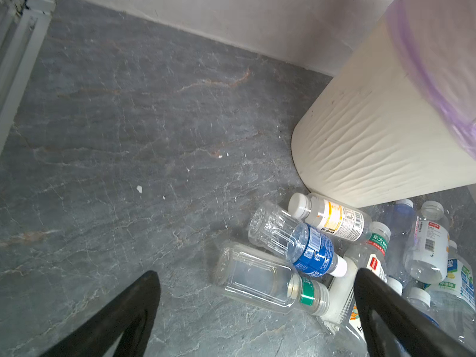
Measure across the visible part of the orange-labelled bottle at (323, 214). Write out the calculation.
Real size ≈ 15.2 cm
Edge pixels: (289, 201), (370, 232)
Size in pixels = √((370 - 289)² + (232 - 201)²) = 87 px
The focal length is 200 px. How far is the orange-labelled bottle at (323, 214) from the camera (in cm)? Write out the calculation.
Distance = focal length × real size / size in pixels = 200 × 15.2 / 87 = 34.9 cm
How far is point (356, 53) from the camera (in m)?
0.275
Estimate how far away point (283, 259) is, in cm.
28.3
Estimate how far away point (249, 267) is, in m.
0.243
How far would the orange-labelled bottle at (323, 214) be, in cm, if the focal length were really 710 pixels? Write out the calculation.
Distance = focal length × real size / size in pixels = 710 × 15.2 / 87 = 124.0 cm
